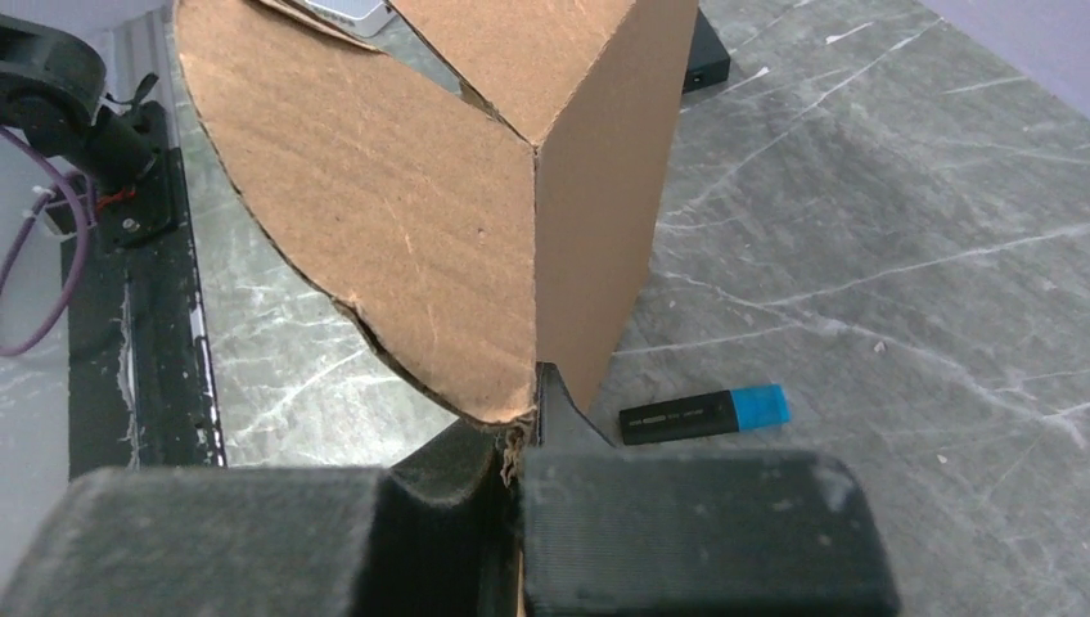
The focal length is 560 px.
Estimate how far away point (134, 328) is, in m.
0.478
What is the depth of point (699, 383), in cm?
38.1
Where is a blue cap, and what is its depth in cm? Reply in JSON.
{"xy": [762, 411], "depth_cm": 35.0}
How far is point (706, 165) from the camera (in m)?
0.465
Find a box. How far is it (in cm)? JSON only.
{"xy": [459, 211], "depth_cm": 9.0}
